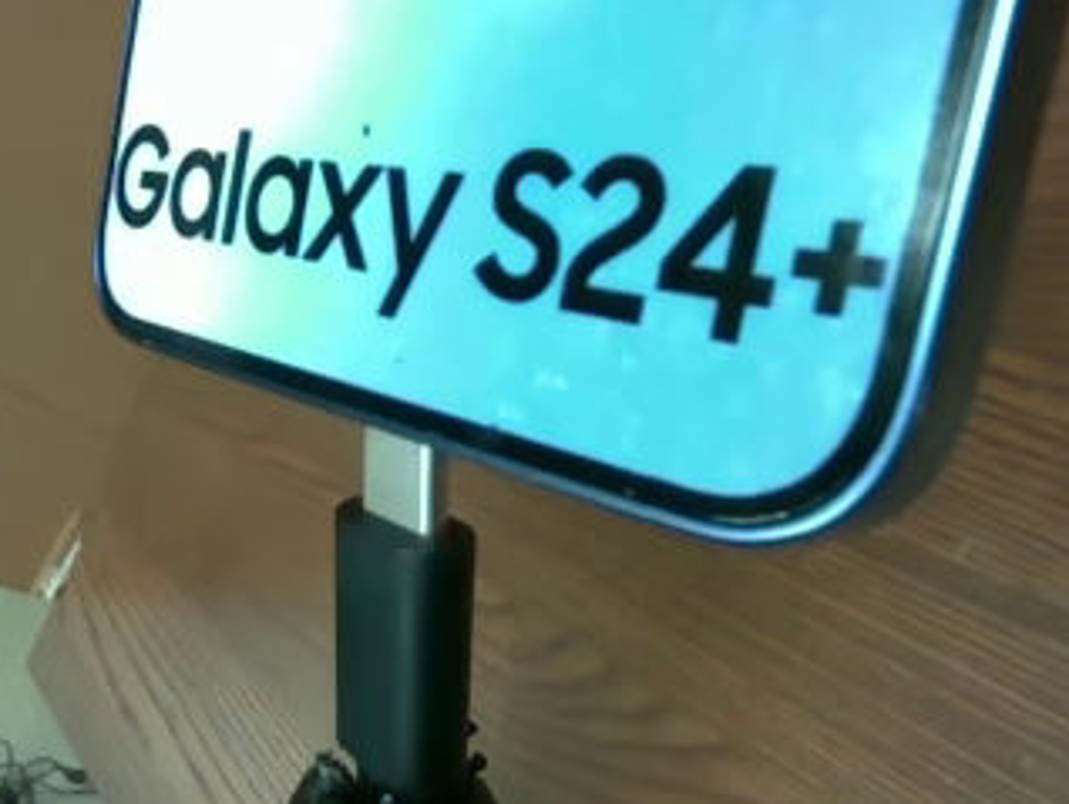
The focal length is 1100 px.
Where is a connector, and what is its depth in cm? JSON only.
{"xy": [405, 634], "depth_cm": 8.4}
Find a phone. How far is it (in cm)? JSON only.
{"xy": [603, 99], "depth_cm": 6.2}
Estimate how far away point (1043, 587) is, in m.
0.338
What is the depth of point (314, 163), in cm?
7.8
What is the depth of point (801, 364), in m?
0.053
